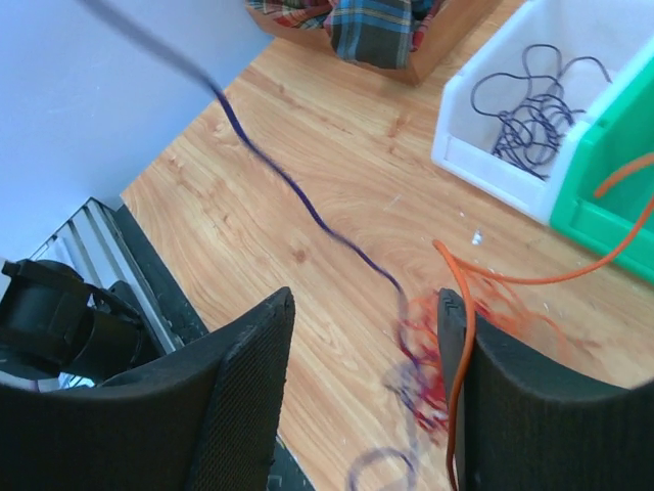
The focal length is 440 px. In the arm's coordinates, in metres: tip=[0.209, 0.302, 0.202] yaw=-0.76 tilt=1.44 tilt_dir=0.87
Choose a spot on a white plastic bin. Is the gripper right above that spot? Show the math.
White plastic bin: at (615, 31)
Spot straight below the gripper: (481, 412)
Error right in the image ≈ 0.152 m
Error up in the image ≈ 0.274 m
Image right, in the arm's axes = (cos(yaw), sin(yaw)) = (cos(-0.76), sin(-0.76)) = (0.725, -0.689)
Image up, in the arm's axes = (-sin(yaw), cos(yaw)) = (0.689, 0.725)
Move = error right × image right + error up × image up = 0.152 × (0.725, -0.689) + 0.274 × (0.689, 0.725) = (0.299, 0.094) m
New position = tip + move = (0.209, 0.302) + (0.299, 0.094) = (0.508, 0.396) m
Length of the move = √(0.299² + 0.094²) = 0.313 m
Lined up (within 0.02 m)? 0.313 ≥ 0.02, so no
